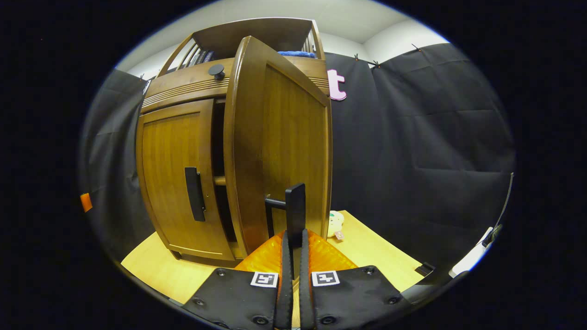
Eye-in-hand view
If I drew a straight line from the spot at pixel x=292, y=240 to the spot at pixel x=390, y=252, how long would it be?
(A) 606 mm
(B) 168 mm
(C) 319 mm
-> (C)
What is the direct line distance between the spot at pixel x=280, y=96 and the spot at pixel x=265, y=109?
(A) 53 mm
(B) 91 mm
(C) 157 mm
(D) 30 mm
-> (D)
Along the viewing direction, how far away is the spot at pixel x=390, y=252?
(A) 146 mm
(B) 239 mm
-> (B)
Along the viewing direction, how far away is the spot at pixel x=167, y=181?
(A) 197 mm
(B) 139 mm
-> (A)
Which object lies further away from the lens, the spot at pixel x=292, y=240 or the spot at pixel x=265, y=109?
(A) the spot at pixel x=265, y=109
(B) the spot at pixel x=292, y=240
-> (A)
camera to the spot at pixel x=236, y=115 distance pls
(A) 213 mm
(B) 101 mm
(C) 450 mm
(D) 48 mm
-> (B)
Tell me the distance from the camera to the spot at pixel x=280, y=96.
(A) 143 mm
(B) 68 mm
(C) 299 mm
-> (A)
